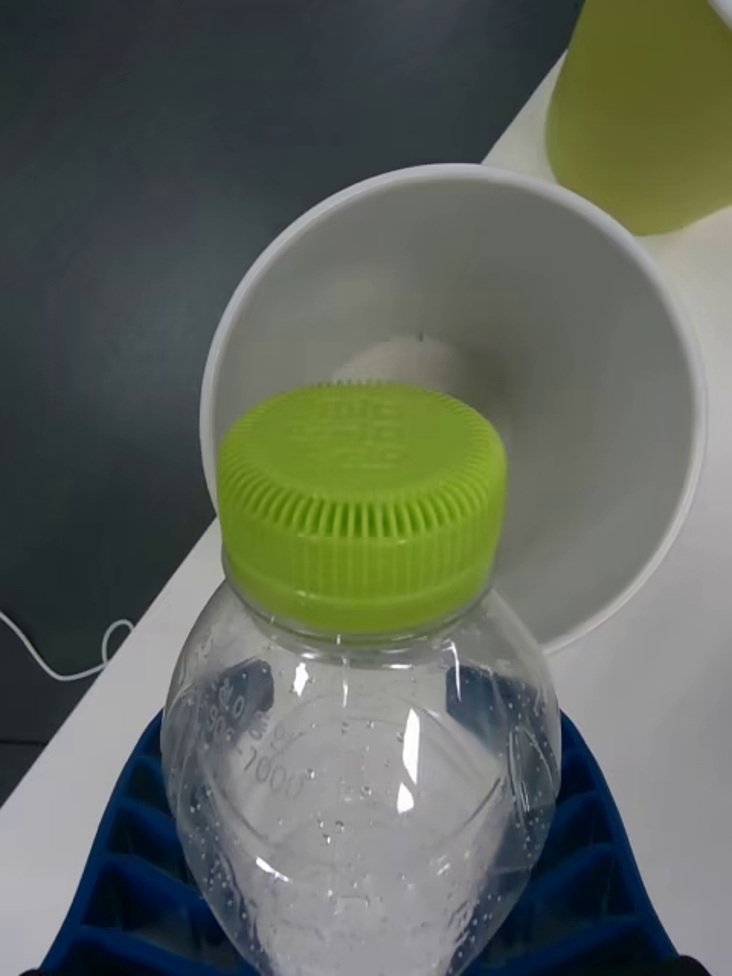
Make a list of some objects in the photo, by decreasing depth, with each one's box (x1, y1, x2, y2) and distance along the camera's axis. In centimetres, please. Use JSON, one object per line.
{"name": "white cable", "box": [0, 610, 134, 682], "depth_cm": 124.1}
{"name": "white cup", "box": [201, 165, 705, 651], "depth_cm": 33.3}

